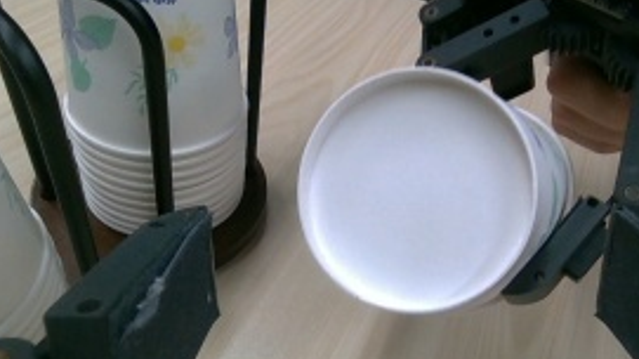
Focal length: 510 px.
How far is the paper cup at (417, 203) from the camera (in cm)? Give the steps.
Real span ≈ 5.1 cm
Edges: (359, 299), (488, 90)
Span in pixels = √((488 - 359)² + (299 - 90)²) = 246 px
Distance from the camera = focal length · real span / span in pixels = 510 · 5.1 / 246 = 10.6 cm
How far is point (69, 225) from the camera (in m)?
0.155
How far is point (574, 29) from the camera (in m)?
0.174
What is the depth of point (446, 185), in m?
0.108
